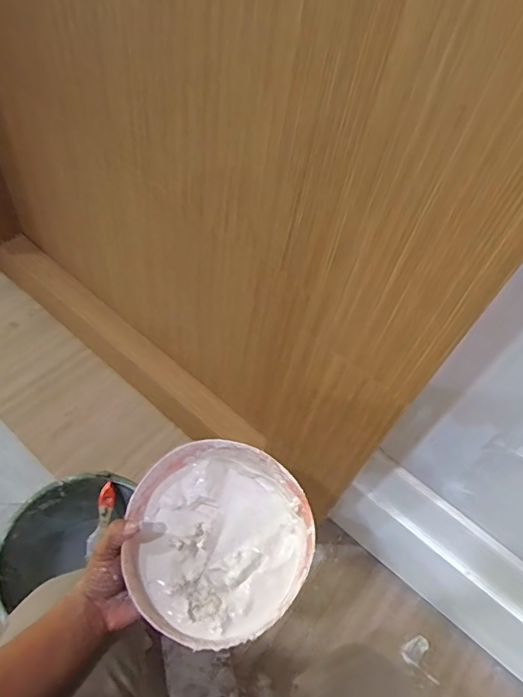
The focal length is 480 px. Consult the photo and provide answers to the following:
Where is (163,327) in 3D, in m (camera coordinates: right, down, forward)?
(-0.192, -0.042, 0.935)

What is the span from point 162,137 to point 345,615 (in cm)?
82.9

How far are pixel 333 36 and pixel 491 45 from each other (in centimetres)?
15.5

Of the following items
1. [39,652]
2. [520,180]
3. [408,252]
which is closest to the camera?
[520,180]

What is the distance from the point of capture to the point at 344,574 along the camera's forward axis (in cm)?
89.1

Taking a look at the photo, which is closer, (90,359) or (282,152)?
(282,152)

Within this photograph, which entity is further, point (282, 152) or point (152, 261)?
point (152, 261)

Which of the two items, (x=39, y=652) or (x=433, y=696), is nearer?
(x=39, y=652)

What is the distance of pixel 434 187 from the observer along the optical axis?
1.120 feet

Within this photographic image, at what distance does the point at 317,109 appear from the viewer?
42.9 cm

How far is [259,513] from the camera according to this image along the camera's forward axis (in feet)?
1.925

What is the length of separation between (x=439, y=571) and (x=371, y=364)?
1.901 feet

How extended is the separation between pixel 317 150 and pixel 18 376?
0.889 m

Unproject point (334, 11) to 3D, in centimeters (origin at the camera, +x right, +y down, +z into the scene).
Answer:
(5.7, -26.3, 37.1)

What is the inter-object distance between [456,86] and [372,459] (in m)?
0.559

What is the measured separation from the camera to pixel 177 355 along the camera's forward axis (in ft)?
3.166

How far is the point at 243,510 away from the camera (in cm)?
58.7

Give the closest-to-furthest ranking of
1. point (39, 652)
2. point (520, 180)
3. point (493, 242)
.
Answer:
point (520, 180)
point (493, 242)
point (39, 652)

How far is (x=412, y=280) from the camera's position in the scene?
0.404 m

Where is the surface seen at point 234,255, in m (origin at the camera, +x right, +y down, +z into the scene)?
(-0.036, -0.124, 0.632)

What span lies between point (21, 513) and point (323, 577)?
20.80 inches

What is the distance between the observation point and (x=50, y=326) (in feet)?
3.859

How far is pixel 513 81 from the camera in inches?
10.77
